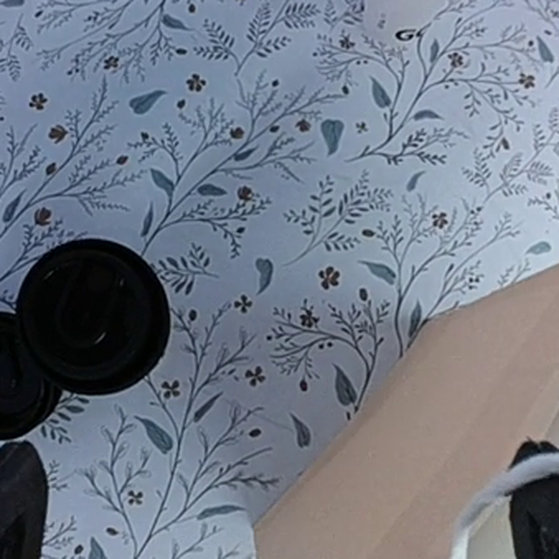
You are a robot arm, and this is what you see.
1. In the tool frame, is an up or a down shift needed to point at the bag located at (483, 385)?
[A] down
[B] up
[A] down
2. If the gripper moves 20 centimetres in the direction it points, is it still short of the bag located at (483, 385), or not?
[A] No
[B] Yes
[A] No
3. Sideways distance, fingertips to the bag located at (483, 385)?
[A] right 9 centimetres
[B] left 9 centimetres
[A] right 9 centimetres
